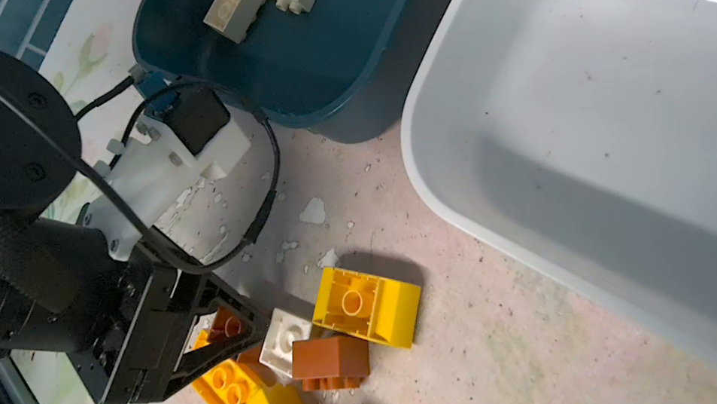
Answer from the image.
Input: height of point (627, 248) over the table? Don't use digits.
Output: zero centimetres
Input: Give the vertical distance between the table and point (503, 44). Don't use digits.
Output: two centimetres
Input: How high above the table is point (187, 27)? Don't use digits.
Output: three centimetres
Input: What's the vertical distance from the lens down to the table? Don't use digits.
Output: twenty-seven centimetres
